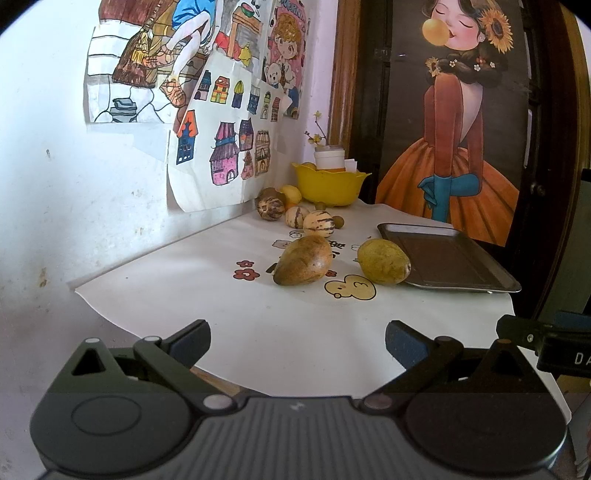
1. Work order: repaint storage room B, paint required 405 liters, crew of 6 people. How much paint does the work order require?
405 liters
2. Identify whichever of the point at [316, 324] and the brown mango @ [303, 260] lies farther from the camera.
brown mango @ [303, 260]
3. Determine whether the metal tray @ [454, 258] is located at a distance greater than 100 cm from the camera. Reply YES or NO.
NO.
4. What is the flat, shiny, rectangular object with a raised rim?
It is a metal tray.
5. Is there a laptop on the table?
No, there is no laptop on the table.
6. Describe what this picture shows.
A gripper reaches toward a white-covered table holding fruit, a tray and a yellow container, with colorful drawings on the wall and a painting of a woman behind it.
